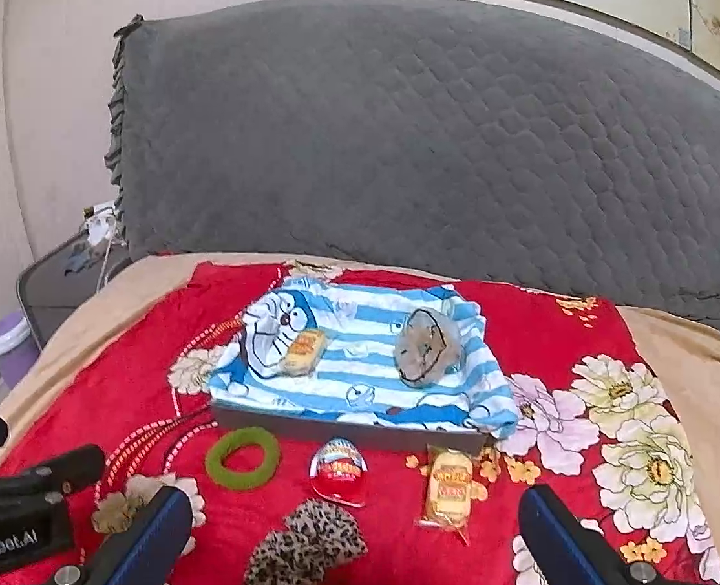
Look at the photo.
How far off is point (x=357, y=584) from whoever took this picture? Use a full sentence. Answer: From the lens, point (x=357, y=584) is about 10.1 in away.
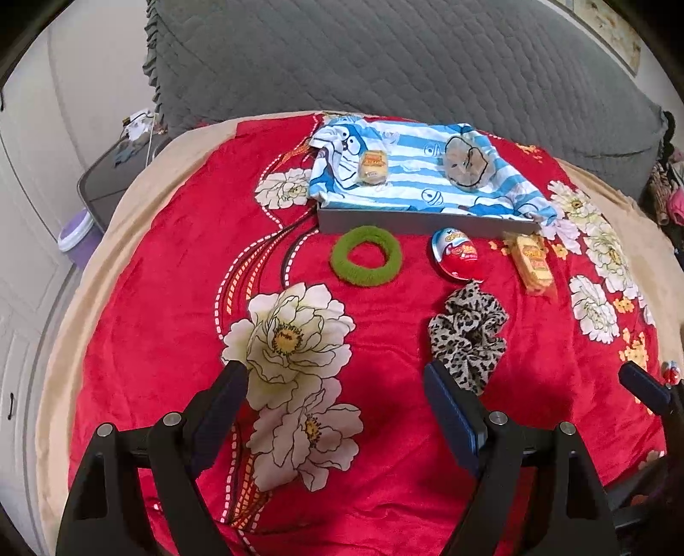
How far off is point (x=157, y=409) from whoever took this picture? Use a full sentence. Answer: From the lens, point (x=157, y=409) is about 6.8 in away.
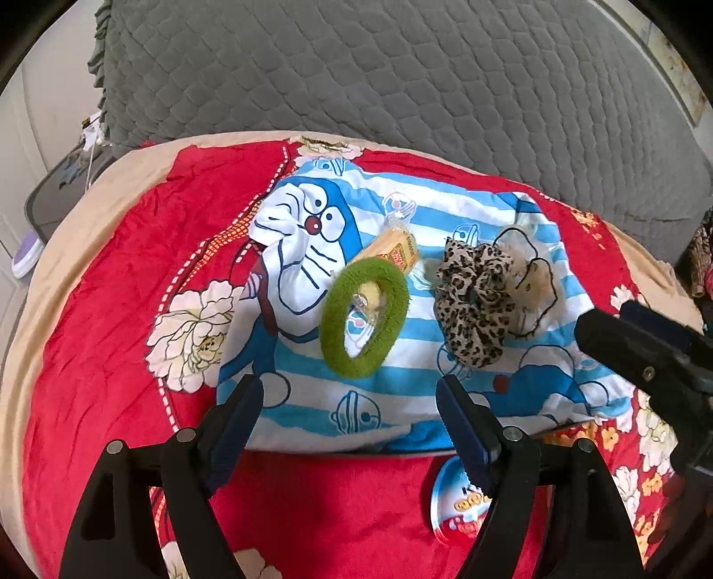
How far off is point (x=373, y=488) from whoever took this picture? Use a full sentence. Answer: From the lens, point (x=373, y=488) is about 6.3 in away.
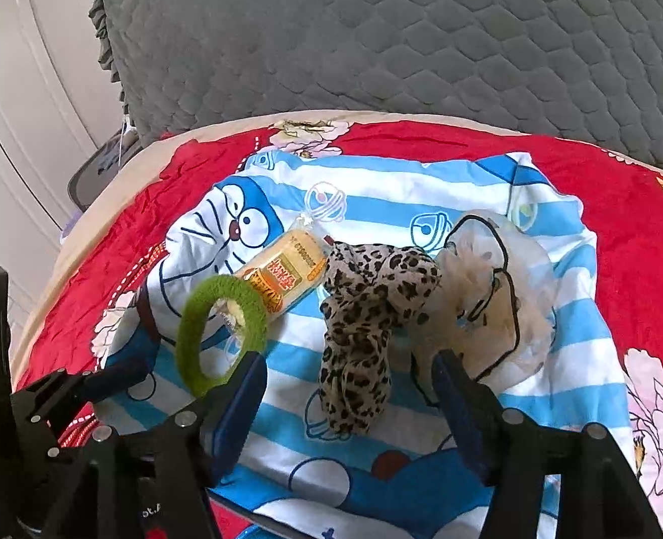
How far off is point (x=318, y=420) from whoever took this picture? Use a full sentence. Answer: From the lens, point (x=318, y=420) is about 6.8 in away.
